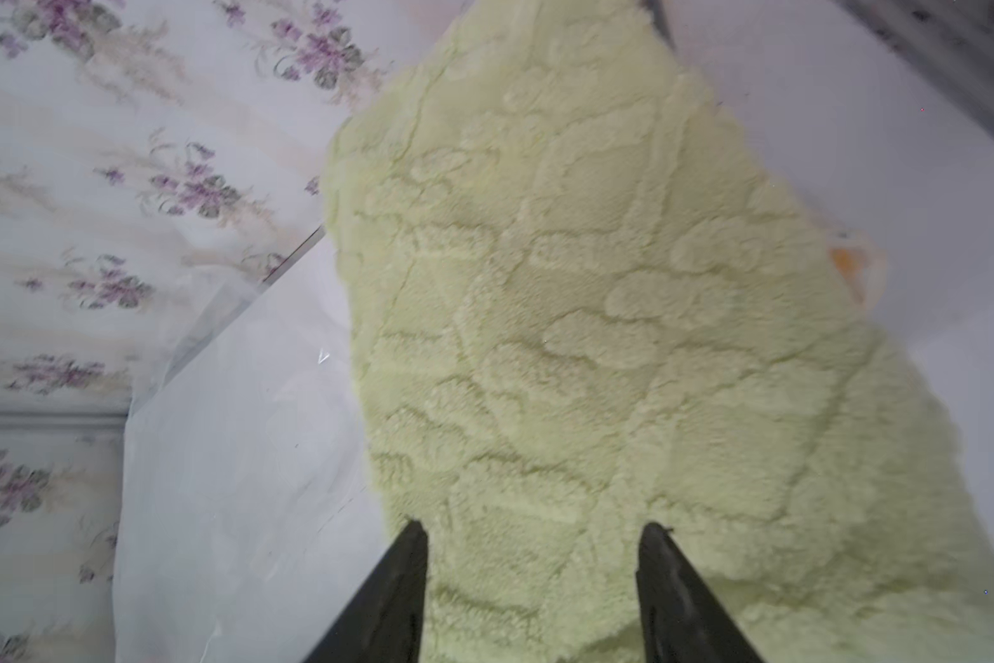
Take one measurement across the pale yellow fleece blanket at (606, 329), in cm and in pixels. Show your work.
Physical span ≈ 25.0 cm
Endpoints: (358, 391), (836, 273)
Span in the image = √((836 - 358)² + (391 - 273)²) = 492 px
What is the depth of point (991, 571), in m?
0.118
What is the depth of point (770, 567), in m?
0.144
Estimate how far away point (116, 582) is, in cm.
63.6
